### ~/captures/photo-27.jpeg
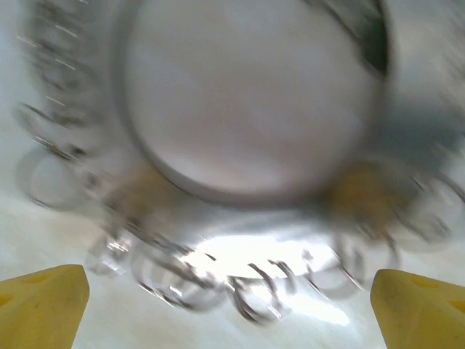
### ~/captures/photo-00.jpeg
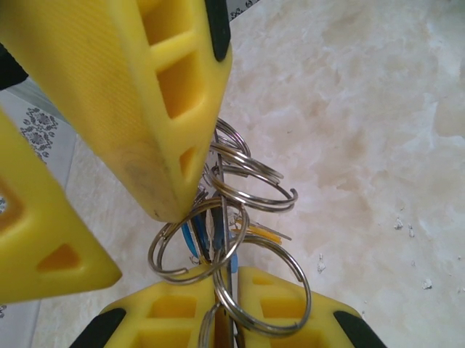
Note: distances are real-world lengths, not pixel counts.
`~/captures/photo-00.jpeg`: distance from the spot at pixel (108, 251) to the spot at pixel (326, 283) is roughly 33.1 cm
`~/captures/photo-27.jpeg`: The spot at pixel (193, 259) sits 11.5 cm from the camera.
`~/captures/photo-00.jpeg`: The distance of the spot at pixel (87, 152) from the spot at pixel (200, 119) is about 64.1 cm.
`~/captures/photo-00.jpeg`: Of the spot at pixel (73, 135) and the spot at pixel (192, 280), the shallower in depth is the spot at pixel (192, 280).
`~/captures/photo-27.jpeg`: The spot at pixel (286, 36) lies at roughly 9.1 cm from the camera.
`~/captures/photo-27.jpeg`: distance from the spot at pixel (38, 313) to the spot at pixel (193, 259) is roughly 5.5 cm
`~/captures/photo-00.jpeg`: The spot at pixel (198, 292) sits 7.3 cm from the camera.
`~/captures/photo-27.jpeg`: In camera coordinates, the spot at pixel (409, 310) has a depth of 7.7 cm.
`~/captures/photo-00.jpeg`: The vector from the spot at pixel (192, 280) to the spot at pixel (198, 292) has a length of 0.5 cm.
